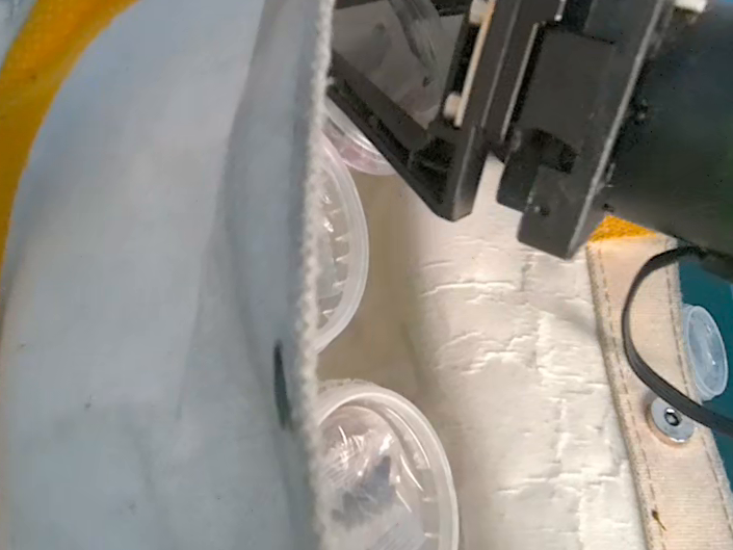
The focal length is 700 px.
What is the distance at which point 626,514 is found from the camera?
19.8 cm

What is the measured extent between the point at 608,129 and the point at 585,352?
8.1 centimetres

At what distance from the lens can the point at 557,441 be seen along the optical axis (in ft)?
0.68

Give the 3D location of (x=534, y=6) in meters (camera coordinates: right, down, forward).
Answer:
(0.034, -0.051, 0.138)

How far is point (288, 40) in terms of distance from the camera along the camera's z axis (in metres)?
0.08

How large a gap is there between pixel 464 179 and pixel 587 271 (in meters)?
0.07

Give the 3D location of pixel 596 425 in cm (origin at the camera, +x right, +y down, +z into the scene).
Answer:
(6.4, 3.8, 20.5)

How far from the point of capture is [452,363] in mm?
220

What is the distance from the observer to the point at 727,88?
153 mm

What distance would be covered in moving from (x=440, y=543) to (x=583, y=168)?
0.304 feet

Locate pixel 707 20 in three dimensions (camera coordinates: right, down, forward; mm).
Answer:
(77, -55, 159)

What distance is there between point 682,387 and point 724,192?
62 mm

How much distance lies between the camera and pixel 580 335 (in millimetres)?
213

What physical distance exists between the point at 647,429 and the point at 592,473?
1.9 centimetres

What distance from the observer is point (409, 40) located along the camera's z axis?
195mm

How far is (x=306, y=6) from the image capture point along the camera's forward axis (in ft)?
0.25

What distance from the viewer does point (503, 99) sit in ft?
0.50
